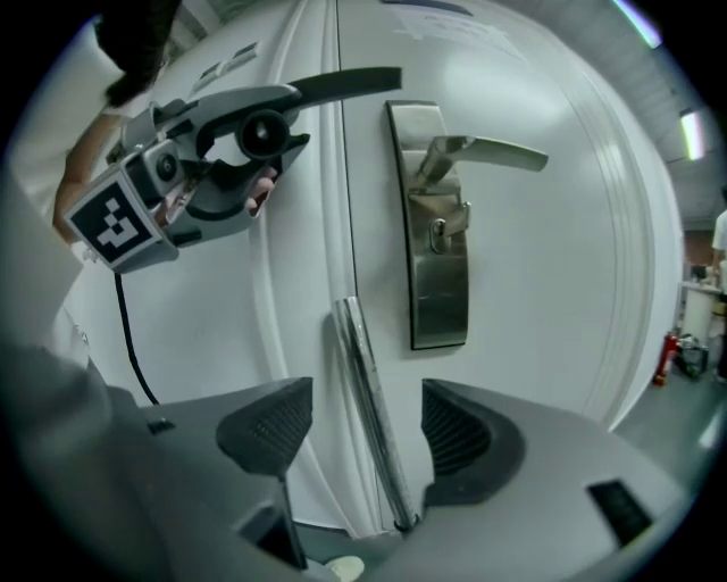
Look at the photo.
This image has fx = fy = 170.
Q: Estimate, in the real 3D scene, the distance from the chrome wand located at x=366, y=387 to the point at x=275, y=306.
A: About 12.7 centimeters.
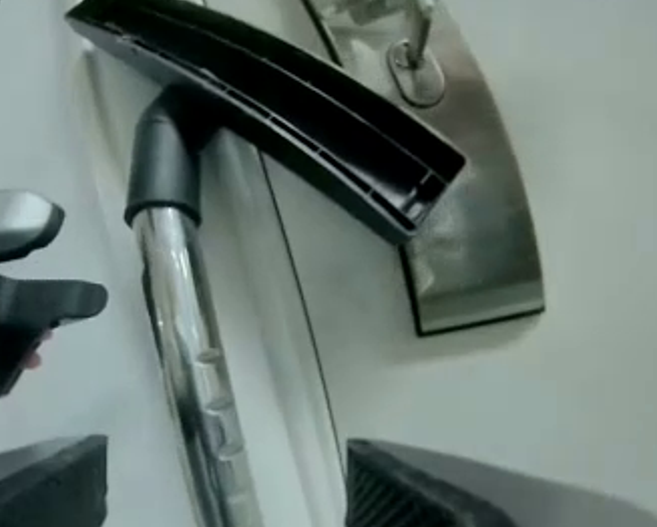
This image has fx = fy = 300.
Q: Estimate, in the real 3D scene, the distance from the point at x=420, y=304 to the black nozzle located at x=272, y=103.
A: About 12.3 centimeters.
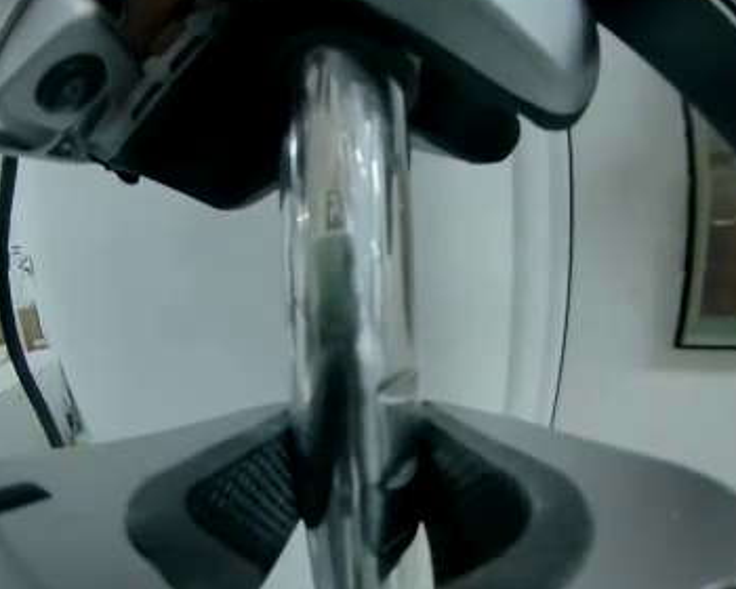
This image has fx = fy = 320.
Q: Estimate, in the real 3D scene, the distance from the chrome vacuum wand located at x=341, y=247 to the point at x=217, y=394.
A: About 32.7 centimeters.
